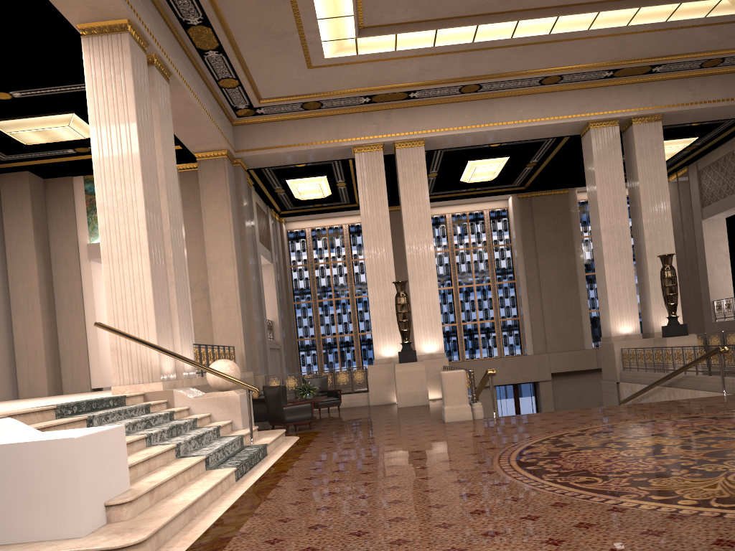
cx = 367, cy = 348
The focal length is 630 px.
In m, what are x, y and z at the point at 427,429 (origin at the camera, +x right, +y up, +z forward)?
(0.89, -1.21, 9.44)

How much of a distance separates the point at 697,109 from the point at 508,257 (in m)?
8.42

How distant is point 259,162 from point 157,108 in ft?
19.5

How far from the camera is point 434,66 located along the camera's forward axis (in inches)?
541

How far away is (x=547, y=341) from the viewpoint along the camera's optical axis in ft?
72.3

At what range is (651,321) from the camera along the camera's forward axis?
15441 millimetres

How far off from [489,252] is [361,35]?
11.8m

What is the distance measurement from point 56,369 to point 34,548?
1268 centimetres

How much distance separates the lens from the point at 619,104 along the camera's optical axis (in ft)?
50.0

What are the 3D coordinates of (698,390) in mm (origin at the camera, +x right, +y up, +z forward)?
(5888, -757, 11240)

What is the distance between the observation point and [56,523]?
419 centimetres

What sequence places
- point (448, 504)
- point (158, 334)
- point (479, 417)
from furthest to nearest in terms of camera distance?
1. point (479, 417)
2. point (158, 334)
3. point (448, 504)

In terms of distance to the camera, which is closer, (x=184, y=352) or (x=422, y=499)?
(x=422, y=499)

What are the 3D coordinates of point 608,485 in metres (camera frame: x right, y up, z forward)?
(1.86, -1.06, 4.87)

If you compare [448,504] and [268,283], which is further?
[268,283]

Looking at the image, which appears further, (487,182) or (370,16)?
(487,182)

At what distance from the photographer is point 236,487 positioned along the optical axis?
6229 mm

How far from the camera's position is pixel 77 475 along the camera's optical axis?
13.8 ft

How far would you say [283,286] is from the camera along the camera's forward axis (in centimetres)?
2174

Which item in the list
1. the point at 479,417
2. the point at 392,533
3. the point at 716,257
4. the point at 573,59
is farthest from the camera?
the point at 716,257

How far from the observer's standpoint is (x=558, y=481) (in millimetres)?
5165

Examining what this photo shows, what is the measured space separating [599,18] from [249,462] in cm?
1099

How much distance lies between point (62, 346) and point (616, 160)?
1437cm
